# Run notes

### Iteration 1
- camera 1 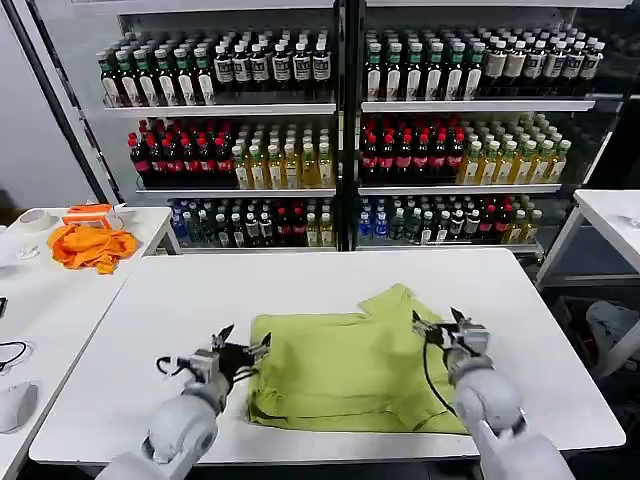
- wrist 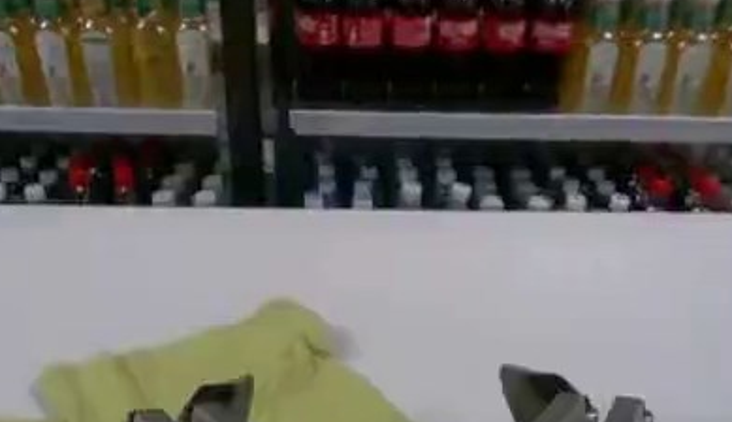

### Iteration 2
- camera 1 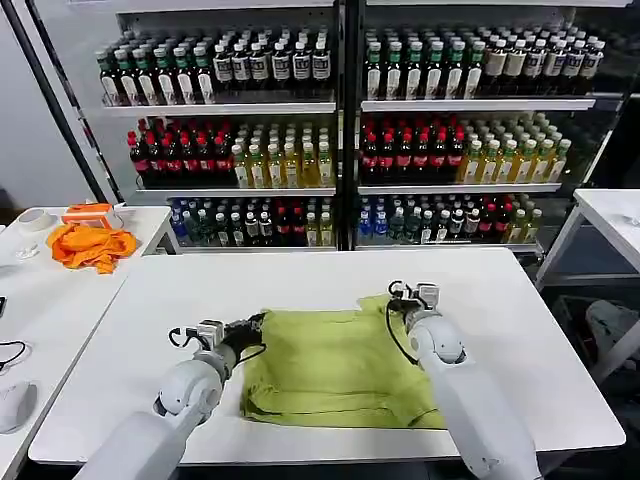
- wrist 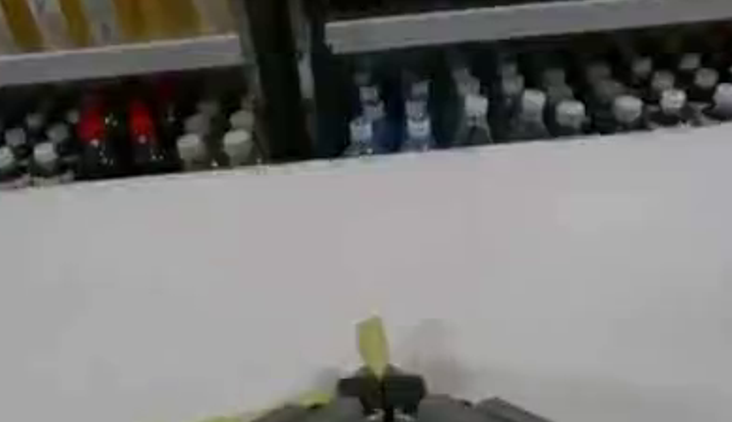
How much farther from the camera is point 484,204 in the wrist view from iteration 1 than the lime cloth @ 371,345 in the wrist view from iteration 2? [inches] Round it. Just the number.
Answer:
32
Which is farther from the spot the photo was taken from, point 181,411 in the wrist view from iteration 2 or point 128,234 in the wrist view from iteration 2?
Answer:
point 128,234 in the wrist view from iteration 2
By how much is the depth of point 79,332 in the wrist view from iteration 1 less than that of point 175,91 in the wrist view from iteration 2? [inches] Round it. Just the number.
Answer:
27
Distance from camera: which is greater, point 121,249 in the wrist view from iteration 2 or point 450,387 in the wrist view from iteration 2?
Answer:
point 121,249 in the wrist view from iteration 2
